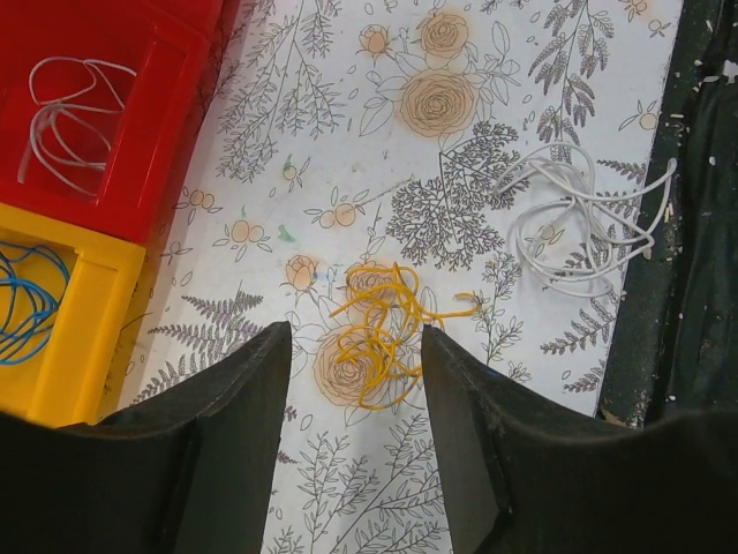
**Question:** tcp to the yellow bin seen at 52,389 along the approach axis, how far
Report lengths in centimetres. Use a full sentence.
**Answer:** For the fingertips to be even with the yellow bin seen at 52,389, the arm must advance 1.4 cm.

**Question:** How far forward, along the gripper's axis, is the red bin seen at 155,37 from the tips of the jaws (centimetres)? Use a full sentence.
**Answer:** The axial distance from the jaws to the red bin seen at 155,37 is 16.5 cm.

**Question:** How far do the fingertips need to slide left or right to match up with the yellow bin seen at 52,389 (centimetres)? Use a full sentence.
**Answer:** The TCP must translate sideways to align with the yellow bin seen at 52,389, by 14.6 cm to the left.

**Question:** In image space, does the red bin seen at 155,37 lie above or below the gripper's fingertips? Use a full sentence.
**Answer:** In the image, the red bin seen at 155,37 is above the gripper's fingertips.

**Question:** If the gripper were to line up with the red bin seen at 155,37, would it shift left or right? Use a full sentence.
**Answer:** To bring the tool in line with the red bin seen at 155,37, nudge it left.

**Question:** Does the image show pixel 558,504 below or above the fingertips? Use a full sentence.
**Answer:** Pixel 558,504 appears below the fingertips in the image.

